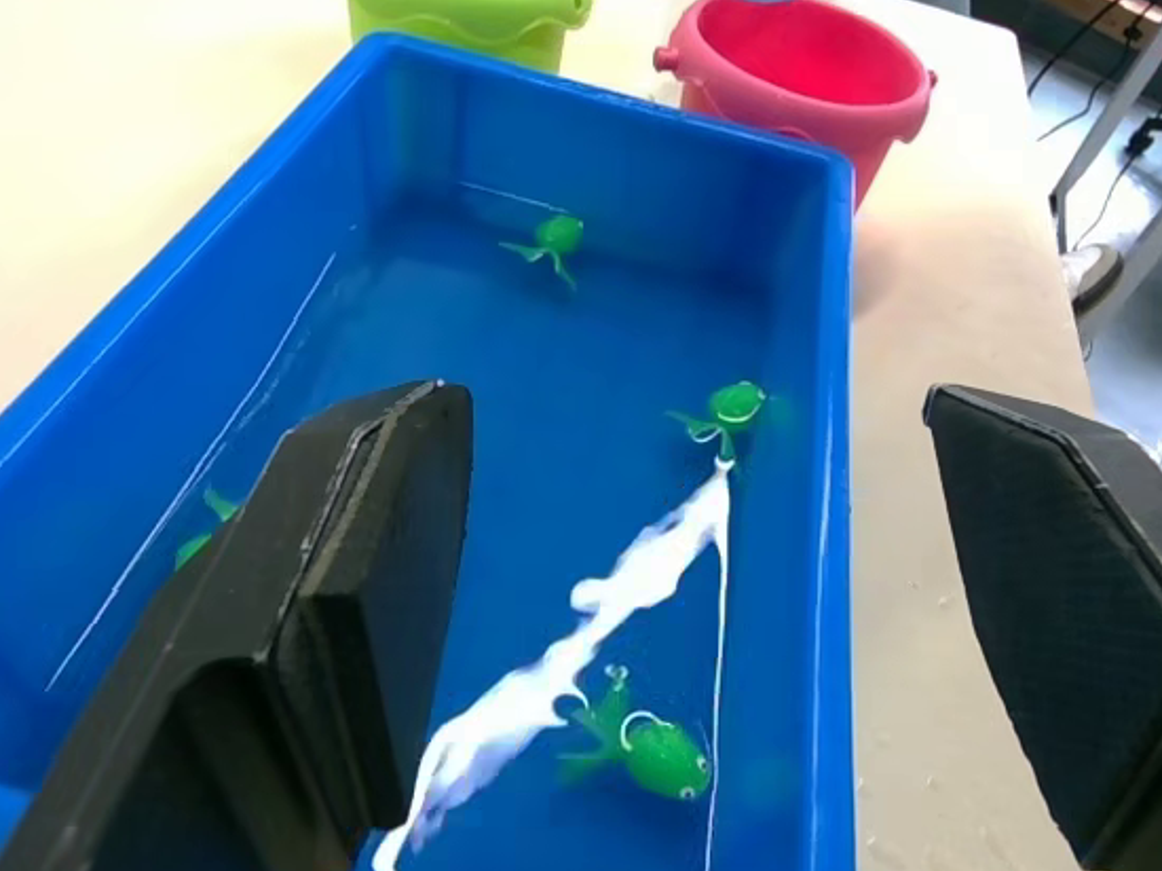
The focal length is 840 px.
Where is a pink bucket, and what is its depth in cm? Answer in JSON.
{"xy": [803, 68], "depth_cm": 38.0}
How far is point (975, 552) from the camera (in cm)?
8.9
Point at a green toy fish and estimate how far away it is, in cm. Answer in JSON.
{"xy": [732, 406], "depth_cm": 28.9}
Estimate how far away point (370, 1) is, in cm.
30.5
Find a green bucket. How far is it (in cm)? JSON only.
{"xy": [497, 1], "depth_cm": 30.6}
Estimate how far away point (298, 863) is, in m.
0.07
